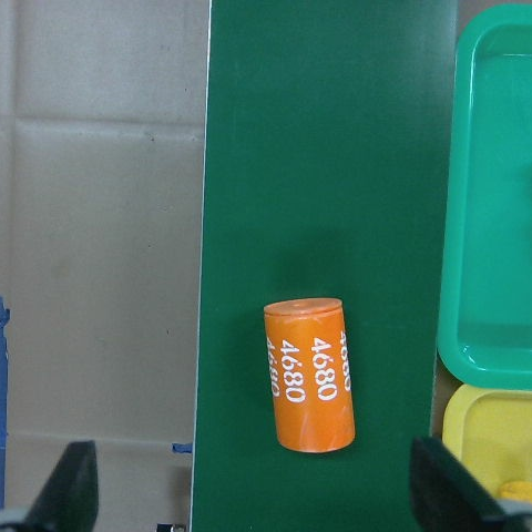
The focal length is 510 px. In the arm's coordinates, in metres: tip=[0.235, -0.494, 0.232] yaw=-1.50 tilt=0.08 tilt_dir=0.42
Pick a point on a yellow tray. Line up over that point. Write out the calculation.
Yellow tray: pixel (504, 432)
Spot straight below the gripper: (240, 355)
Error right in the image ≈ 0.200 m
Error up in the image ≈ -0.075 m
Image right, in the arm's axes = (cos(yaw), sin(yaw)) = (cos(-1.50), sin(-1.50)) = (0.071, -0.997)
Image up, in the arm's axes = (-sin(yaw), cos(yaw)) = (0.997, 0.071)
Move = error right × image right + error up × image up = 0.200 × (0.071, -0.997) + (-0.075) × (0.997, 0.071) = (-0.061, -0.205) m
New position = tip + move = (0.235, -0.494) + (-0.061, -0.205) = (0.174, -0.699) m
Distance to move = √((-0.061)² + (-0.205)²) = 0.214 m
Lined up to begin with (within 0.02 m)? 0.214 ≥ 0.02, so no
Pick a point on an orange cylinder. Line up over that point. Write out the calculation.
Orange cylinder: pixel (307, 349)
Spot straight below the gripper: (240, 355)
Error right in the image ≈ 0.037 m
Error up in the image ≈ 0.008 m
Image right, in the arm's axes = (cos(yaw), sin(yaw)) = (cos(-1.50), sin(-1.50)) = (0.071, -0.997)
Image up, in the arm's axes = (-sin(yaw), cos(yaw)) = (0.997, 0.071)
Move = error right × image right + error up × image up = 0.037 × (0.071, -0.997) + 0.008 × (0.997, 0.071) = (0.011, -0.036) m
New position = tip + move = (0.235, -0.494) + (0.011, -0.036) = (0.246, -0.530) m
Distance to move = √(0.011² + (-0.036)²) = 0.038 m
Lined up to begin with (within 0.02 m)? 0.038 ≥ 0.02, so no
